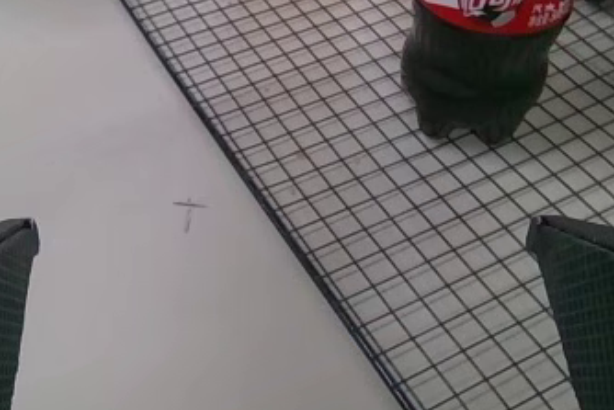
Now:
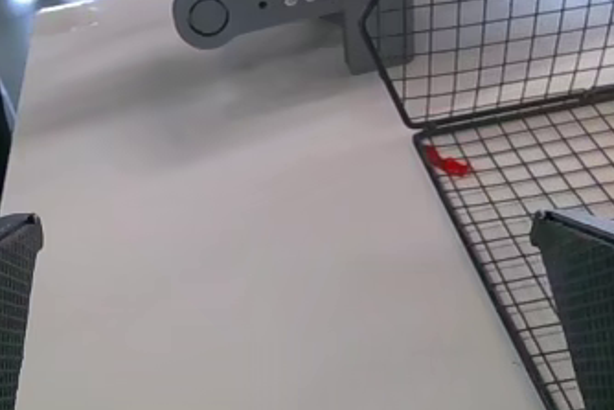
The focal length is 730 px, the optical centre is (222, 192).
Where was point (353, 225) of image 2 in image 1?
out of view
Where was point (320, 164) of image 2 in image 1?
out of view
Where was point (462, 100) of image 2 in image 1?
out of view
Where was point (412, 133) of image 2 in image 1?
out of view
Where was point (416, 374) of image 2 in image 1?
[91, 86]
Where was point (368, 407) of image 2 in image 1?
[58, 113]
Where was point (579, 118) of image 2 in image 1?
out of view
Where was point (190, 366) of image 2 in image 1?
out of view
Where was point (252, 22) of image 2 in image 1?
out of view
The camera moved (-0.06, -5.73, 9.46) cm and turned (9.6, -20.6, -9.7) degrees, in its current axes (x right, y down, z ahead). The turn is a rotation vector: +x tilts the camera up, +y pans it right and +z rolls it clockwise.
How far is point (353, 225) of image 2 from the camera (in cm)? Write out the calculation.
Match in image 1: out of view, so can't triangulate
Depth by eye: about 33.8 cm
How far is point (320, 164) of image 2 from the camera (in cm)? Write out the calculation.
Match in image 1: out of view, so can't triangulate
Depth by eye: about 37.9 cm
